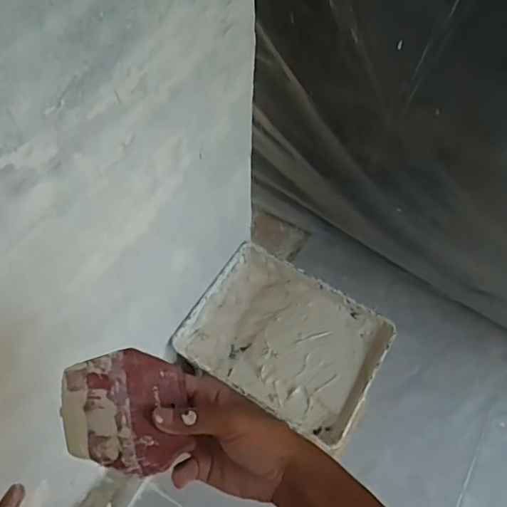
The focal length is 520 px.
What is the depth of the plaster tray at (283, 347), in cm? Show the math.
Edge pixels: (206, 289), (367, 391)
Actual span ≈ 37.5 cm
Apparent span = √((367 - 206)² + (391 - 289)²) = 191 px
Depth = focal length × actual span / apparent span = 520 × 37.5 / 191 = 102.1 cm
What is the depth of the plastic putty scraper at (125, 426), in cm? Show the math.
Edge pixels: (61, 405), (186, 405)
Actual span ≈ 9.3 cm
Apparent span = 186 - 61 = 125 px
Depth = focal length × actual span / apparent span = 520 × 9.3 / 125 = 38.7 cm
